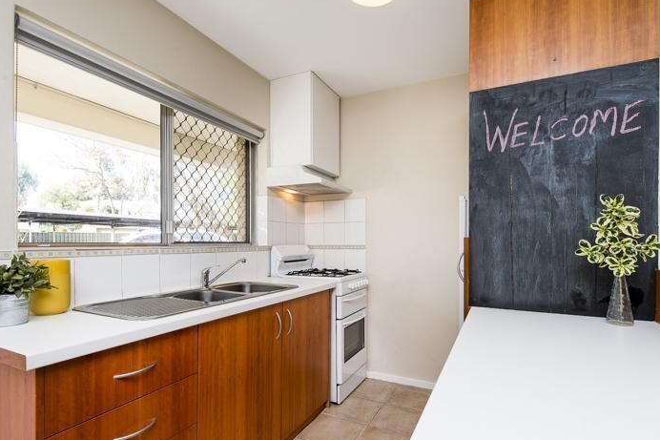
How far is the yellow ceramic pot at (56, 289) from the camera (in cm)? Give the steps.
Endpoints: (50, 258), (50, 315)
Real span ≈ 21.8 cm
Apparent span = 315 − 258 = 57 px
Focal length ≈ 350 px
Distance from the camera = focal length × real span / apparent span = 350 × 21.8 / 57 = 133.9 cm
